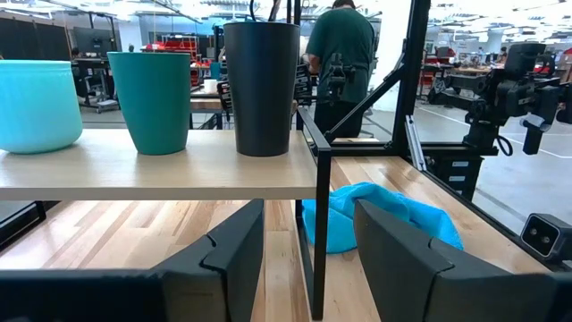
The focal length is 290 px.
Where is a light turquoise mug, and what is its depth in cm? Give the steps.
Position in the image: (40, 117)
Opposite edges: (41, 61), (41, 151)
Size in the image = 151 − 61 = 90 px
Physical size ≈ 9.0 cm
Distance from the camera = focal length × physical size / size in the image = 290 × 9.0 / 90 = 29.0 cm
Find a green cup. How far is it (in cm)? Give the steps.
Position in the image: (152, 75)
Opposite edges: (149, 53), (149, 154)
Size in the image = 154 − 53 = 101 px
Physical size ≈ 10.0 cm
Distance from the camera = focal length × physical size / size in the image = 290 × 10.0 / 101 = 28.7 cm
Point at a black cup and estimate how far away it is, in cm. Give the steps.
Position in the image: (261, 43)
Opposite edges: (261, 22), (261, 156)
Size in the image = 156 − 22 = 134 px
Physical size ≈ 12.6 cm
Distance from the camera = focal length × physical size / size in the image = 290 × 12.6 / 134 = 27.3 cm
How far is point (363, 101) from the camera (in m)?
0.740
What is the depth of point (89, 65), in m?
4.908
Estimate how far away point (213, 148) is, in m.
0.329
